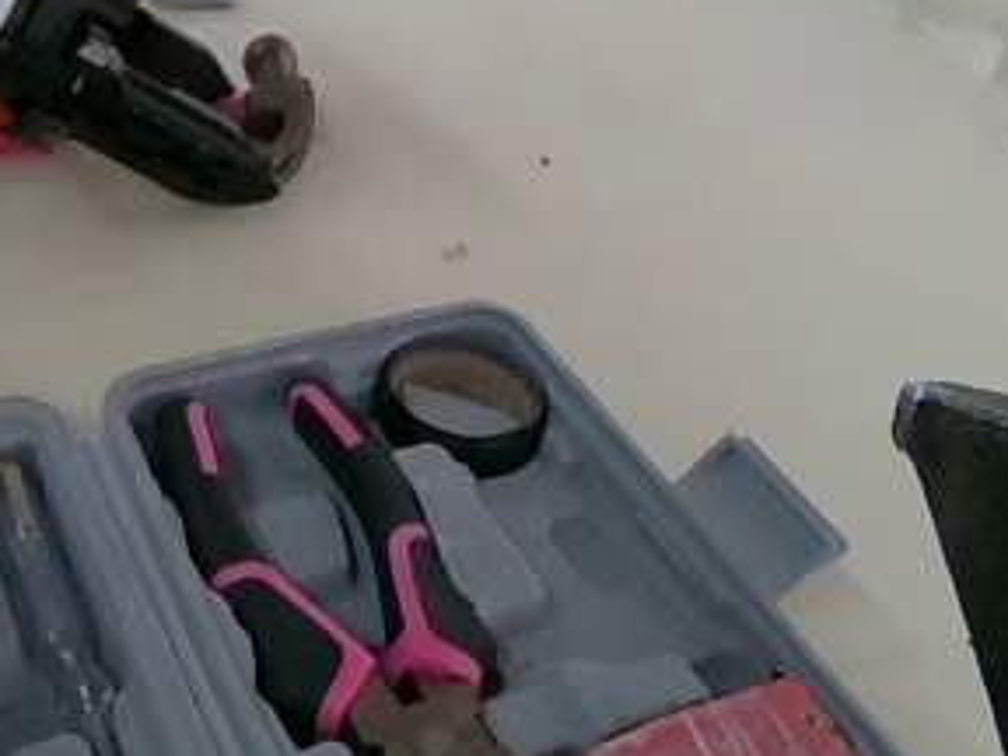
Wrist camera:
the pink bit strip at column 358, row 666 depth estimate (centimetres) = 27.0
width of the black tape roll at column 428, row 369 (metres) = 0.041
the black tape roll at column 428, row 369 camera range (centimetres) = 34.8
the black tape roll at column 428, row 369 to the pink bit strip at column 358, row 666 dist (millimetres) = 99
